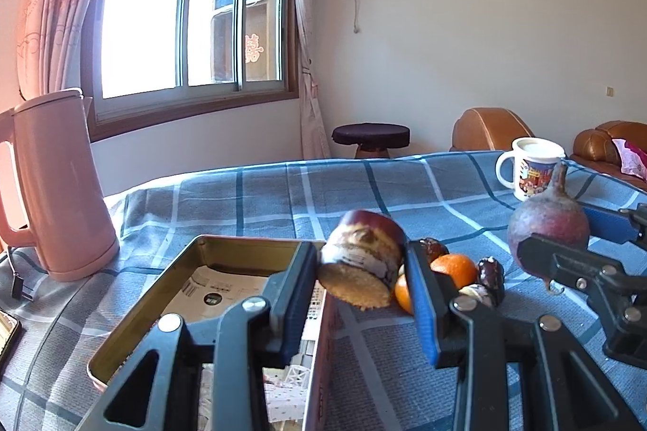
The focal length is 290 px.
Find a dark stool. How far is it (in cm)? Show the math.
Pixel: (372, 139)
Edge pixels: (333, 141), (409, 141)
Size in pixels = 409 - 333 = 76 px
Actual size ≈ 56.9 cm
Depth = focal length * actual size / size in pixels = 290 * 56.9 / 76 = 217.1 cm
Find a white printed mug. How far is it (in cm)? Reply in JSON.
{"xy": [535, 156], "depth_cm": 41.0}
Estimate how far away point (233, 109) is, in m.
1.598
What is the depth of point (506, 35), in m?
2.075
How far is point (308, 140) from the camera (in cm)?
248.6
